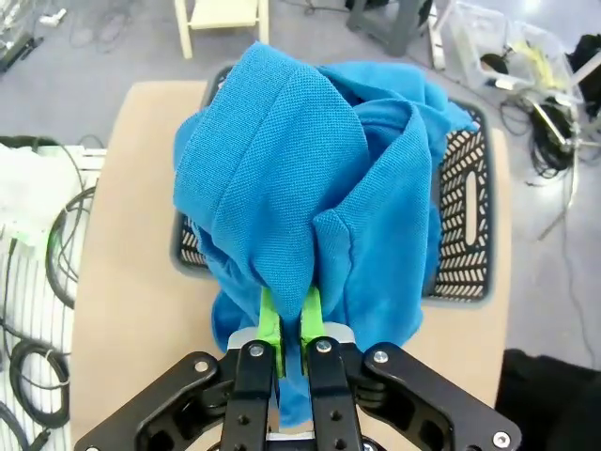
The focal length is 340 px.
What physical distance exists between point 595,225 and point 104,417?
83.94 inches

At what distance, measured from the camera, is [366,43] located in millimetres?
1487

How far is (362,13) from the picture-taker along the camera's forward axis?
1.381m

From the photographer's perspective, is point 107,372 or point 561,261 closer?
point 107,372

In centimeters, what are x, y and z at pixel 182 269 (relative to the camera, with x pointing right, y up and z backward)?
(-10.2, -3.0, -28.4)

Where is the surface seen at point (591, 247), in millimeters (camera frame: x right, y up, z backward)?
(1525, -70, -1325)

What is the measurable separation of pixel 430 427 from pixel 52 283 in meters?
0.670

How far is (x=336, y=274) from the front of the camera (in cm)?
12.9

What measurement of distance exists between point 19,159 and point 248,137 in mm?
664

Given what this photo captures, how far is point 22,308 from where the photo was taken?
51.2 centimetres

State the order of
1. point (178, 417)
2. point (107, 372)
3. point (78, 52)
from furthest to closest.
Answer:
1. point (78, 52)
2. point (107, 372)
3. point (178, 417)

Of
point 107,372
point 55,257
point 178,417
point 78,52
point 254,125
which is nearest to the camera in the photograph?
point 178,417

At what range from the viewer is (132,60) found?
142.2 cm

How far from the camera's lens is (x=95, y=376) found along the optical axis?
375 mm

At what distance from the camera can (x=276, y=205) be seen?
11.6cm

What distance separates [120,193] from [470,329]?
50.4cm

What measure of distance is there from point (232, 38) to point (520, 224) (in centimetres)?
161.7

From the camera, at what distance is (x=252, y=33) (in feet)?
4.836

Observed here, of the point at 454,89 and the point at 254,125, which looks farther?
the point at 454,89

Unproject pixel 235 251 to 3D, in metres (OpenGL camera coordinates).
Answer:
(-0.023, -0.006, -0.119)

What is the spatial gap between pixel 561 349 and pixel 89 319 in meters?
1.810

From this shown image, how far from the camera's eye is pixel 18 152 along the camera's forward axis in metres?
0.494

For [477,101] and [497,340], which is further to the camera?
[477,101]
